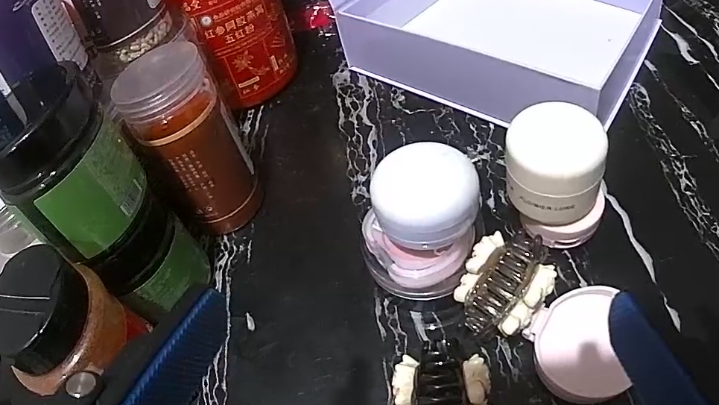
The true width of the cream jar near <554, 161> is 50 mm.
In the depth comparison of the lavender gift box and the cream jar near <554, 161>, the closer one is the cream jar.
